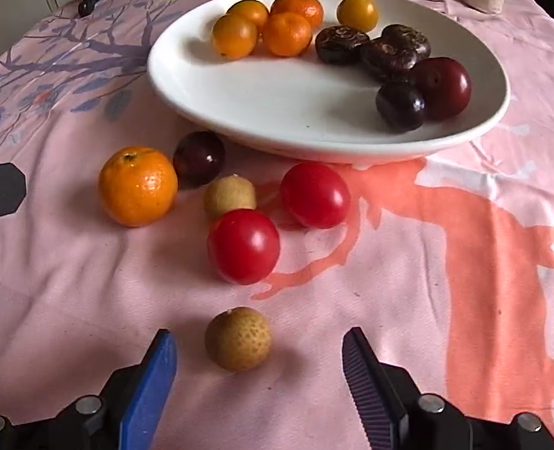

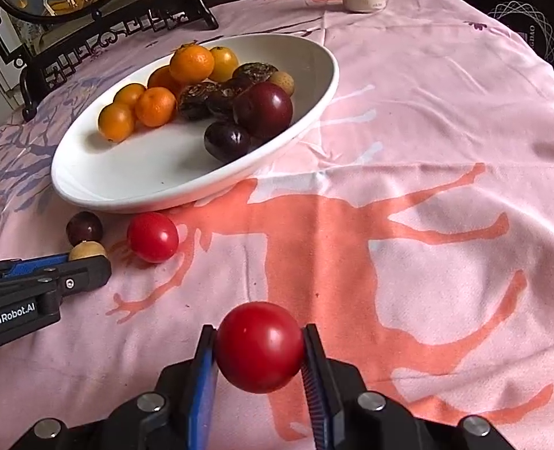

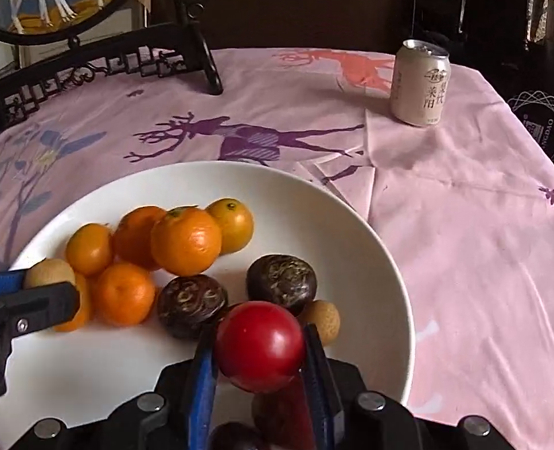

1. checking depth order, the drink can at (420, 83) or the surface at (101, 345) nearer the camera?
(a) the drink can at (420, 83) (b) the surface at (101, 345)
b
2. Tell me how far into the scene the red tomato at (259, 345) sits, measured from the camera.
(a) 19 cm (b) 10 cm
b
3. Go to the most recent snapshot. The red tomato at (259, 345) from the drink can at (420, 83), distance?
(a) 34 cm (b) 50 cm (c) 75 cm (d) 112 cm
a
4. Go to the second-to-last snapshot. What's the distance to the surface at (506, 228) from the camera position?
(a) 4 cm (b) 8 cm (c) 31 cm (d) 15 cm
d
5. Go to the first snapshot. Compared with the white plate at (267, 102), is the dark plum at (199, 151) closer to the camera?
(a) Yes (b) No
a
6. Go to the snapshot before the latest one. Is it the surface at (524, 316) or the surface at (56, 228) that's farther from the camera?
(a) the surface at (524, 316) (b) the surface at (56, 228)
b
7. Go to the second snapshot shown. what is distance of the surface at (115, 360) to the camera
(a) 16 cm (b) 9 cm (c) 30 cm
a
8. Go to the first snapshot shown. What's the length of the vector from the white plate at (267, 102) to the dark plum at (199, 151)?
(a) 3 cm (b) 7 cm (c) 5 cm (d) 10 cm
b
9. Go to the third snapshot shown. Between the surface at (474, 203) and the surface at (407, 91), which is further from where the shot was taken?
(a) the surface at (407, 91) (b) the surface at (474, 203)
a
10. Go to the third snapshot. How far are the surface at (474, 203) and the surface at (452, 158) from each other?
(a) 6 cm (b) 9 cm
a
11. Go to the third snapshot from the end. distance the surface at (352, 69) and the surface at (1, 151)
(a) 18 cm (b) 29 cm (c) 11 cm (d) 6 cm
b
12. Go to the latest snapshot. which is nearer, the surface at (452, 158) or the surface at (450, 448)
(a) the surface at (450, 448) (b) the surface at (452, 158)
a
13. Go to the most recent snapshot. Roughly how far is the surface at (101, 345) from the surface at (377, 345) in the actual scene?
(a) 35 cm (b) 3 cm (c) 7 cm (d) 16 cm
d
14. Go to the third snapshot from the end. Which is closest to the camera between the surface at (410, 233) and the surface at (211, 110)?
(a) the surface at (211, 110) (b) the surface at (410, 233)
b
